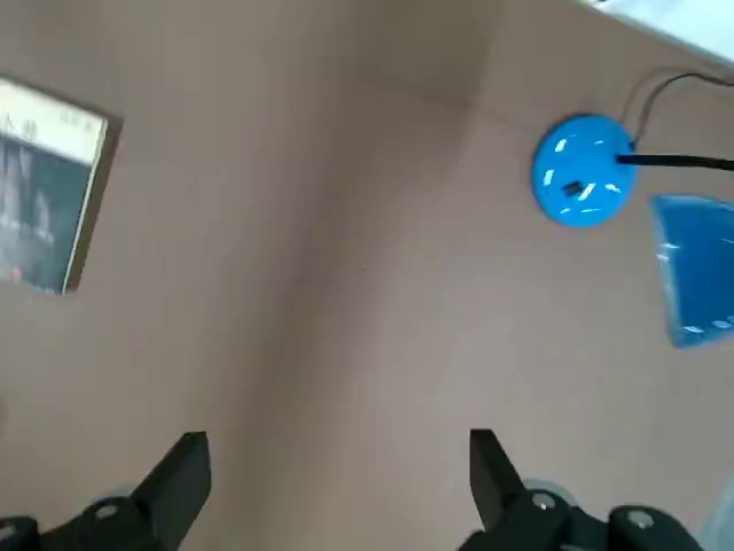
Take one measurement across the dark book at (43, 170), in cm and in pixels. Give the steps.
Real size ≈ 21.6 cm
Edge pixels: (16, 282), (62, 96)
Size in pixels = √((62 - 16)² + (282 - 96)²) = 192 px
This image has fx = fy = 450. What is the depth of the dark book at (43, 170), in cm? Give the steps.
Depth = focal length × real size / size in pixels = 450 × 21.6 / 192 = 50.6 cm
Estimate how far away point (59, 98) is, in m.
0.478
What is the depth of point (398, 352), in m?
0.597
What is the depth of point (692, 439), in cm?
69.4
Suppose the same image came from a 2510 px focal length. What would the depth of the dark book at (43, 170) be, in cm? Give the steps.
Depth = focal length × real size / size in pixels = 2510 × 21.6 / 192 = 282.4 cm
